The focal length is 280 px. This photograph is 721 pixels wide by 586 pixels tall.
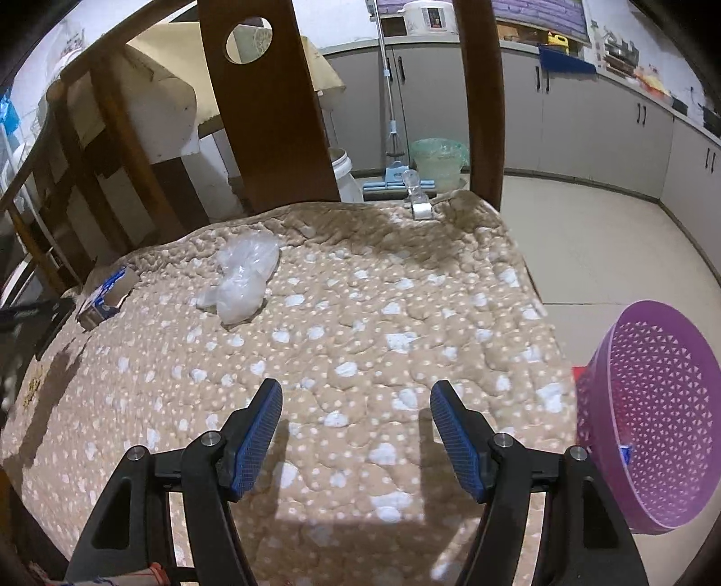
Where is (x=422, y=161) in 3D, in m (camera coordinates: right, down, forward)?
(0.299, -0.662, 1.081)

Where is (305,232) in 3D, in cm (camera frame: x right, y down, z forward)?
(-4.9, -7.5, 26.0)

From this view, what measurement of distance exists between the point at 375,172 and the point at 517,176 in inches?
30.91

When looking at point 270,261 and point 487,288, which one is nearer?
point 487,288

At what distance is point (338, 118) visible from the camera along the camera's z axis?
1126 millimetres

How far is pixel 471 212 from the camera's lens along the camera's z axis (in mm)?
213

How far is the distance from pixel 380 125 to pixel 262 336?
132.1 centimetres

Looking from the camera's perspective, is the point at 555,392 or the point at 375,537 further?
the point at 555,392

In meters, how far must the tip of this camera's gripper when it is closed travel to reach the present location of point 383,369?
0.030

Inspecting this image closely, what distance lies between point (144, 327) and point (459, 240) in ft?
1.059

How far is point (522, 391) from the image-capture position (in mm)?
122

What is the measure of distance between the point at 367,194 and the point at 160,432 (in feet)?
3.951

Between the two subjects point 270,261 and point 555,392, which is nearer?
point 555,392

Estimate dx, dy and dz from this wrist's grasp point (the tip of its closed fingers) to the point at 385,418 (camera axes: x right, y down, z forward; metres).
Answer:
(0.015, 0.019, 0.006)

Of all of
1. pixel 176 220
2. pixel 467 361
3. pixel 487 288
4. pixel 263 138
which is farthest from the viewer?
pixel 176 220

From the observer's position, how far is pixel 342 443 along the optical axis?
130 millimetres

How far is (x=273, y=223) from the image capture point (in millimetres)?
261

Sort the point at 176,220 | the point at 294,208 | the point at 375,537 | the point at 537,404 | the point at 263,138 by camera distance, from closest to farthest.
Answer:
the point at 375,537 → the point at 537,404 → the point at 263,138 → the point at 294,208 → the point at 176,220

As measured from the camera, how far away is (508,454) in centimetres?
6.5

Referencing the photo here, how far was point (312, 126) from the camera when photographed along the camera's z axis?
195 mm

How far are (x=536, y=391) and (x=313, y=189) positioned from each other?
240 millimetres

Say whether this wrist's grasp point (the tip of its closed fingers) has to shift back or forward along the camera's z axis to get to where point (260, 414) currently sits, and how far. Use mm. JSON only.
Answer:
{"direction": "back", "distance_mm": 38}

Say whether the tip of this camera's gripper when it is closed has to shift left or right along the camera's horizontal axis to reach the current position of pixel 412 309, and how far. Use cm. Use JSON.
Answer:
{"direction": "right", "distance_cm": 3.7}

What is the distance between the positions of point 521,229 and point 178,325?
1092 millimetres

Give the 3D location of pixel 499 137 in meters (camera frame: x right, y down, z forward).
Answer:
(0.113, -0.135, 0.164)

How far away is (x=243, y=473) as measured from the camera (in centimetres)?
6.5

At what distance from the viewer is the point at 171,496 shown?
11.4cm
